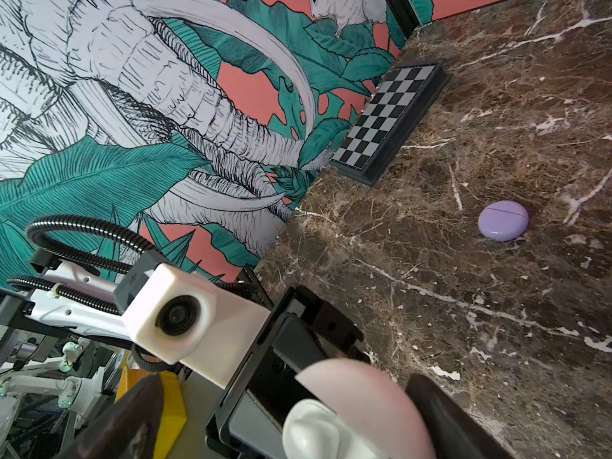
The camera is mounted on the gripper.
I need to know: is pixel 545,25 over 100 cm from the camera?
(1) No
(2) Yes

1

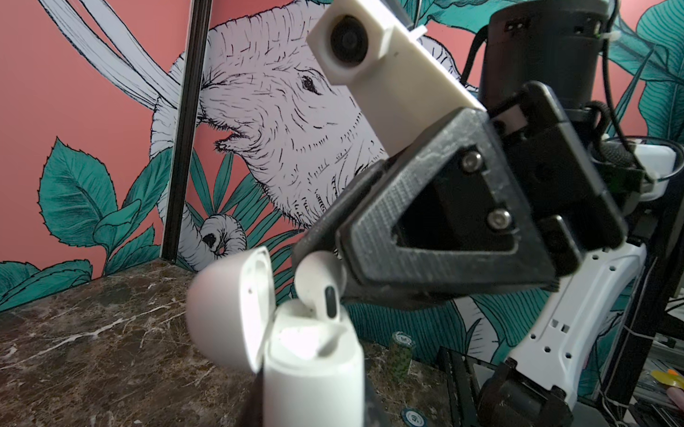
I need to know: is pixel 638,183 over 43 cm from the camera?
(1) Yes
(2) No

2

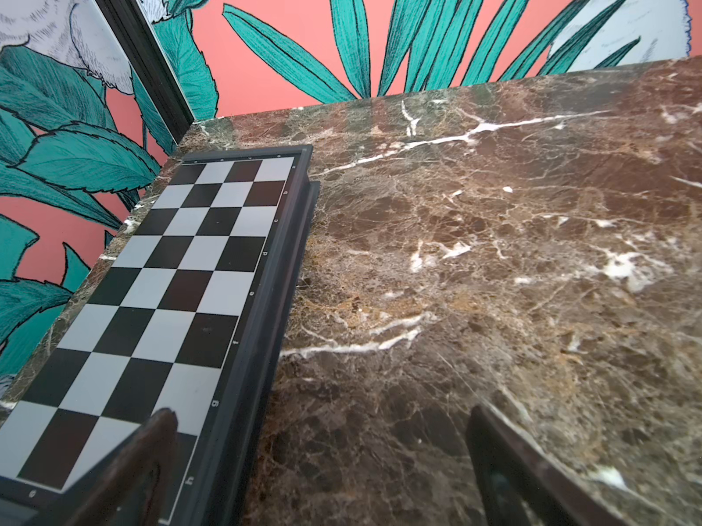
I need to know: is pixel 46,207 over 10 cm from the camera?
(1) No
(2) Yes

2

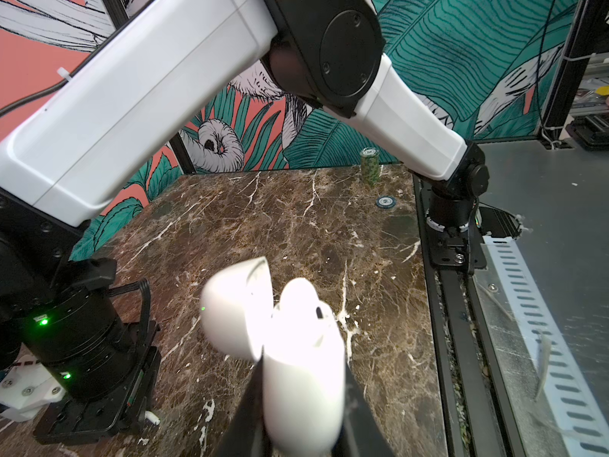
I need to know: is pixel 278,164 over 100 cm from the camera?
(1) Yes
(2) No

2

